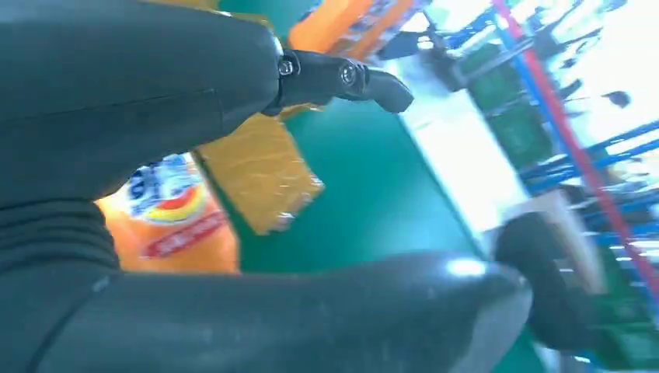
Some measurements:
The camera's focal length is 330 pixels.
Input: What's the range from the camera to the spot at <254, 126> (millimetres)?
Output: roughly 418 millimetres
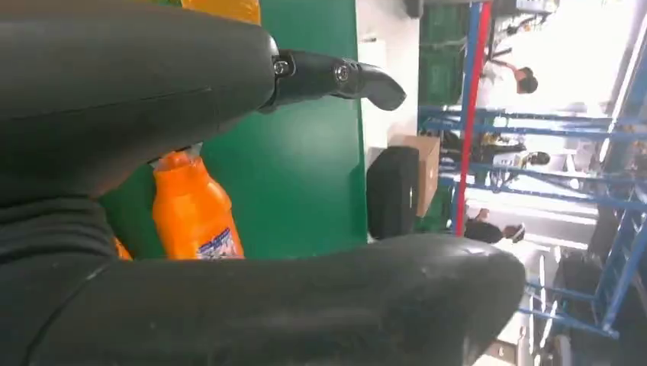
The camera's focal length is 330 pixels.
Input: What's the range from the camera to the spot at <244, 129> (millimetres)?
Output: roughly 488 millimetres
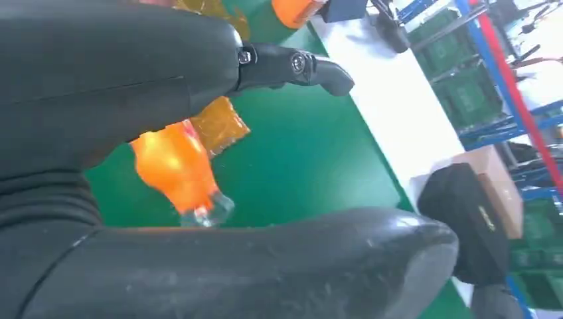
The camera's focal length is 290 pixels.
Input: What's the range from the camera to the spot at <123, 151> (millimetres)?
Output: roughly 325 millimetres
